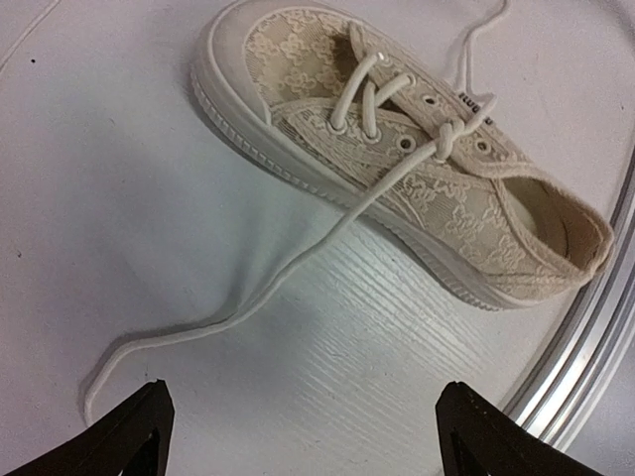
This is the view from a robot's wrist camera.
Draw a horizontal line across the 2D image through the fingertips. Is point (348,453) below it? Yes
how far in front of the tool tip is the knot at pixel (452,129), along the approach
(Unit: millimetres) 75mm
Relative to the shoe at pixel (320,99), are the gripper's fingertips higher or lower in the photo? Lower
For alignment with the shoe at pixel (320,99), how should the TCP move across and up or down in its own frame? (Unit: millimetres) Right: 5mm, then up: 79mm
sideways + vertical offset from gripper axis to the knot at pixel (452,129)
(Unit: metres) Right: 0.061m, then up: 0.070m
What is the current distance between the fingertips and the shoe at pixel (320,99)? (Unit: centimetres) 12.0cm
